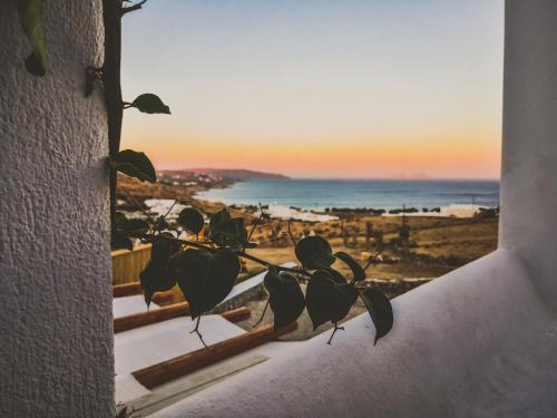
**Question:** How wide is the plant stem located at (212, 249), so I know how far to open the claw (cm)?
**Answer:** 0.4 cm

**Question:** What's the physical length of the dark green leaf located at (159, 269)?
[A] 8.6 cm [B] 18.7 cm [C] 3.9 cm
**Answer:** [A]

